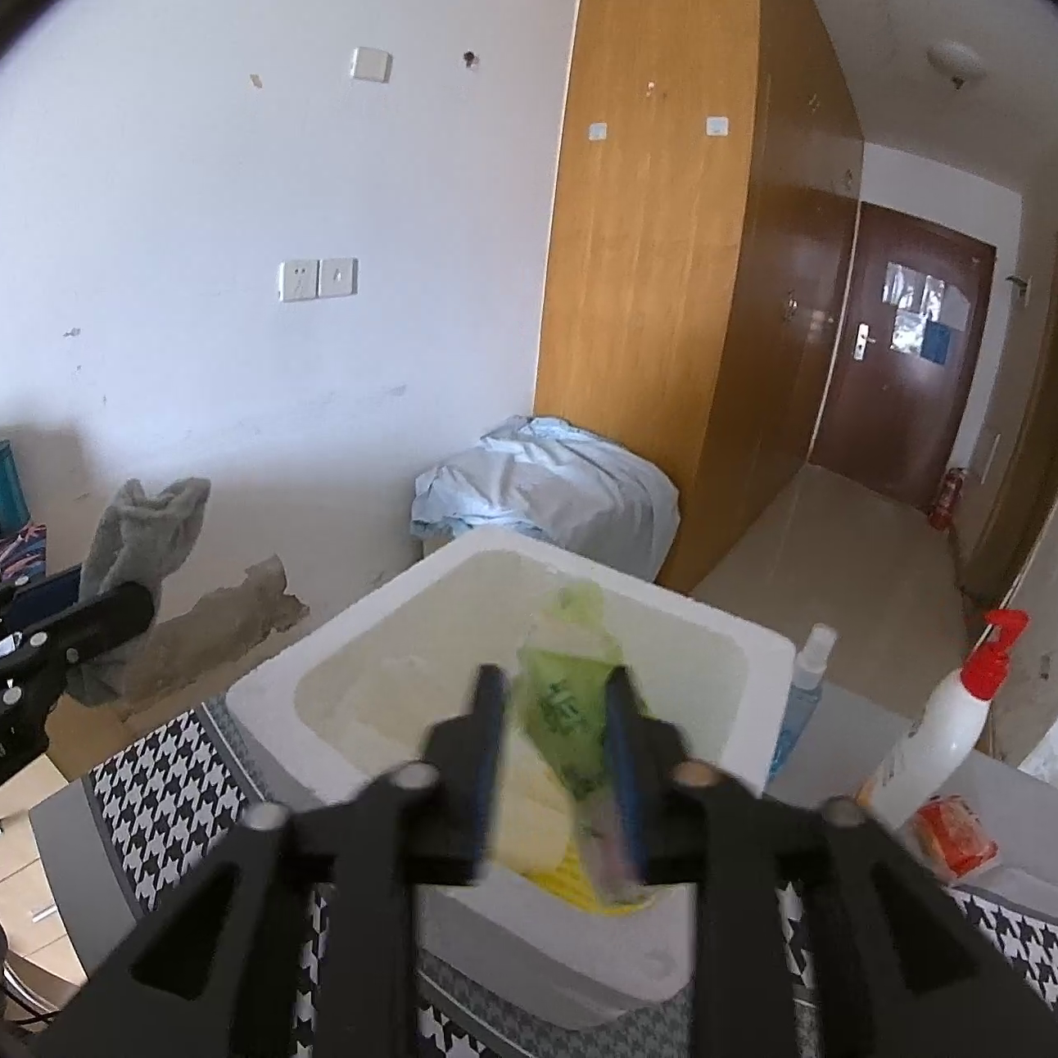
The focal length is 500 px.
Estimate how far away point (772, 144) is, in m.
0.94
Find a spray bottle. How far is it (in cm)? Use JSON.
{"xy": [927, 757], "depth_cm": 21.2}
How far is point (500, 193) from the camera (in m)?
1.09
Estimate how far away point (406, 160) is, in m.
0.84
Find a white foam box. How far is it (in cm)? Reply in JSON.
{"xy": [708, 671], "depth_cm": 21.6}
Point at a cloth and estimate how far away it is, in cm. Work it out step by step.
Location: (544, 479)
Edges: (434, 468), (678, 513)
Apparent span = √((678 − 434)² + (513 − 468)²) = 248 px
Actual span ≈ 66.7 cm
Distance = focal length × actual span / apparent span = 500 × 66.7 / 248 = 134.5 cm
